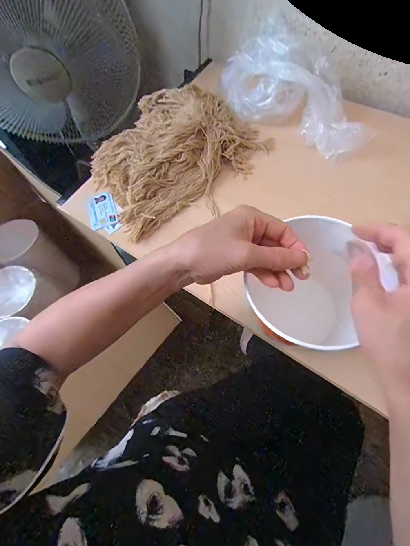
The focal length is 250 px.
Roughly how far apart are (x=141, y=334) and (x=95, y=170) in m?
0.43

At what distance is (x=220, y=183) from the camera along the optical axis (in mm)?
521

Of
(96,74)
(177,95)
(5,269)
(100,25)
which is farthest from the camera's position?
(5,269)

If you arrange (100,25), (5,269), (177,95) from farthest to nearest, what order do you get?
1. (5,269)
2. (100,25)
3. (177,95)

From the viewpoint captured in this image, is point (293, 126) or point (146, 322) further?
point (146, 322)

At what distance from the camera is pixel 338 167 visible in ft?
1.69

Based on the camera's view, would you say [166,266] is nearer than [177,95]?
Yes

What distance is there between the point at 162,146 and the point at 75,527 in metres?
0.54

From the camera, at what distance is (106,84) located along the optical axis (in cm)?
72.6

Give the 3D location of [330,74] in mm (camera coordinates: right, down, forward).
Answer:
(261, -412, 526)

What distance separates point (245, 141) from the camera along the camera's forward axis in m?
0.56

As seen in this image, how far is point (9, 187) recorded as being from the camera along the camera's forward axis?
82.3 centimetres

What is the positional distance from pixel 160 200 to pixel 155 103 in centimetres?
25.6

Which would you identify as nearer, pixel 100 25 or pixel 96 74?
pixel 100 25

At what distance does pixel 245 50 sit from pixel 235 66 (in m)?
0.03

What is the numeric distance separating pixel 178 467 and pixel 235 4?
0.96 metres

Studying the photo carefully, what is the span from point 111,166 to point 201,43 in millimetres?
486

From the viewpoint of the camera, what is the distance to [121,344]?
687mm

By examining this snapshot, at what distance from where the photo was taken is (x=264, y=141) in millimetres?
560

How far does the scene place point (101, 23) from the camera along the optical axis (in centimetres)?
62.0

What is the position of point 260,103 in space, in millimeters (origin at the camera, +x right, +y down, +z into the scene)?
(120, -367, 547)

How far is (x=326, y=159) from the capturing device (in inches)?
20.50

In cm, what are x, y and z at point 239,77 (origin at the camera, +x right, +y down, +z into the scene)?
(7.7, -43.3, 56.2)
